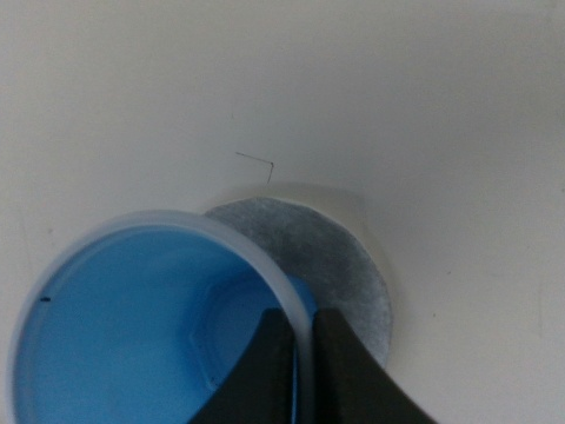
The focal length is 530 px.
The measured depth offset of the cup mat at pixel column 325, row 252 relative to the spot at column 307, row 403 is 7 cm.
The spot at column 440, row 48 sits 18 cm from the camera.
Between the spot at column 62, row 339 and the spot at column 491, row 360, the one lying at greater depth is the spot at column 491, row 360.
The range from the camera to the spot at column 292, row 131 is 18 cm.
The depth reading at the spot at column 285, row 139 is 18 cm.
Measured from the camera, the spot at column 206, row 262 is 17 cm away.
